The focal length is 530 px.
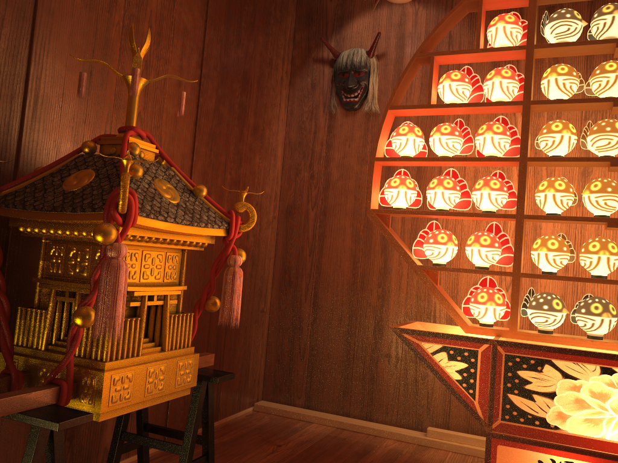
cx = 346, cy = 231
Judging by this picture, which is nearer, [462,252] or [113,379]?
[113,379]

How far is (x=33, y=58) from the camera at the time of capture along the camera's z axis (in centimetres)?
163

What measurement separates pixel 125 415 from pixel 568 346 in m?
1.67

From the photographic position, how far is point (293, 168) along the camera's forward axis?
10.2 feet

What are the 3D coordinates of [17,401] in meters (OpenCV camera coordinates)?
(-0.75, 0.38, 1.21)

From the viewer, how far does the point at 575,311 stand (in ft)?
6.61

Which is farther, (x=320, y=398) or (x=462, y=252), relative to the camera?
(x=320, y=398)

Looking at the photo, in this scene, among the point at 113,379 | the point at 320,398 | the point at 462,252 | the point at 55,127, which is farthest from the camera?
the point at 320,398

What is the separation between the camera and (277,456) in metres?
2.29

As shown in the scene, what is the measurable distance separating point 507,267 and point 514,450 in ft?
3.26

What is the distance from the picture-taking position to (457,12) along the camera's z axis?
2203 mm

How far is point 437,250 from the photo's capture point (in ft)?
6.95

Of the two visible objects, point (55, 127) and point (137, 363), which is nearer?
point (137, 363)

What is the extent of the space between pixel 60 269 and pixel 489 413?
4.79ft

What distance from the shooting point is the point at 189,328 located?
1662 millimetres

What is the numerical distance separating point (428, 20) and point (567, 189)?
139 centimetres

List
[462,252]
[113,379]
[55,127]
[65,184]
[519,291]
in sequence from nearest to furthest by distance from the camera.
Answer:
[113,379] → [65,184] → [55,127] → [519,291] → [462,252]

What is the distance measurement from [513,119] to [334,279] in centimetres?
125

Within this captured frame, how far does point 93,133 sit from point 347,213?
1430 millimetres

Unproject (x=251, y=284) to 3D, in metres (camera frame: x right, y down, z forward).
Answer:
(-0.51, 0.29, 2.89)

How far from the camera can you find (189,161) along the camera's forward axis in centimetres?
235

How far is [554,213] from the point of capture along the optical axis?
2004mm

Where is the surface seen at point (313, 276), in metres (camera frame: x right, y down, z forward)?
(-0.18, 0.25, 3.00)
